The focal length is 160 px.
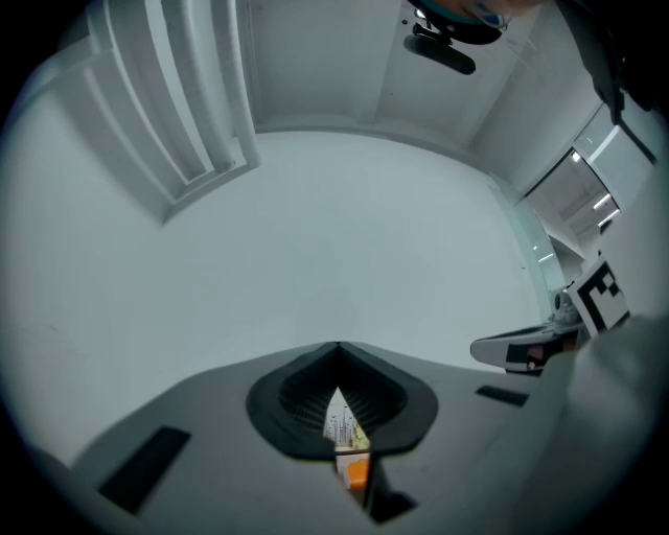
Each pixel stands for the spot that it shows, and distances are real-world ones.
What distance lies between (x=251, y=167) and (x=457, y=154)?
7.866 feet

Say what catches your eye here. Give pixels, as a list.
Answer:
- orange pack [356, 474]

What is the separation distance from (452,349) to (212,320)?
34.47 inches

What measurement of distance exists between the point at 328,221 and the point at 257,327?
48.2cm

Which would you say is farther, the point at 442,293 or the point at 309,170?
the point at 309,170

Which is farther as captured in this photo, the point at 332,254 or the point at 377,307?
the point at 332,254

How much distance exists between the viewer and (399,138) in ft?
4.485

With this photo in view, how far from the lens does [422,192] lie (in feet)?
2.593

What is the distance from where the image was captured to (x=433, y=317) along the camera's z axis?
1.724 ft

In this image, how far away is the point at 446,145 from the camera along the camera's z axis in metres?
1.512

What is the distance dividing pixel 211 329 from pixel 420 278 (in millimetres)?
792

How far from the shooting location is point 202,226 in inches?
22.61

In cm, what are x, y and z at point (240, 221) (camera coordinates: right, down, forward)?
(-41.0, -19.8, 60.2)

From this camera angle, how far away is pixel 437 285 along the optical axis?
1.890ft

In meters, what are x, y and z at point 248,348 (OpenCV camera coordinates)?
(-0.282, 0.261, 0.432)

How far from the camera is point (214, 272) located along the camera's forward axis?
51.0 cm

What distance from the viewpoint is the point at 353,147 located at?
2.946ft

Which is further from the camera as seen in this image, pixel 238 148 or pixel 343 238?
pixel 238 148
